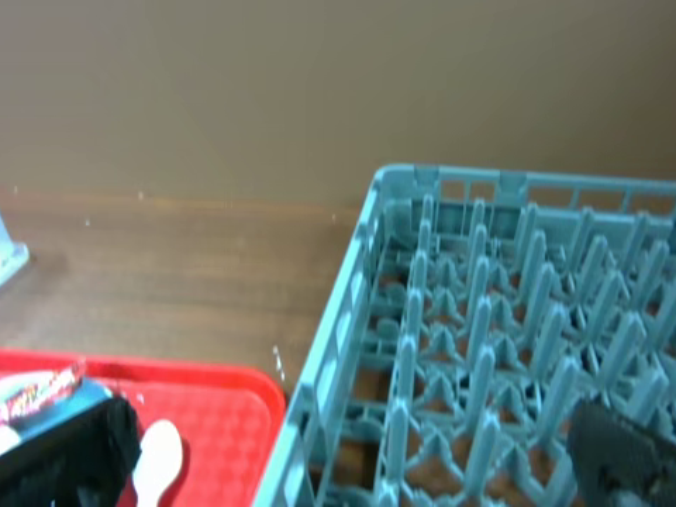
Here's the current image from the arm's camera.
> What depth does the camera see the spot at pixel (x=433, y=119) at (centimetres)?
55.4 cm
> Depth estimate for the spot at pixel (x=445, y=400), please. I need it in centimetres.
36.4 cm
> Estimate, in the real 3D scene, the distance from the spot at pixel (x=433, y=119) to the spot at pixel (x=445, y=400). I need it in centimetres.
34.1 cm
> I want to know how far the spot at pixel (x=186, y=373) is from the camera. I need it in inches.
15.8 in
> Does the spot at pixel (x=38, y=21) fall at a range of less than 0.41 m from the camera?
no
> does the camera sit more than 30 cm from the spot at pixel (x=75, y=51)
yes
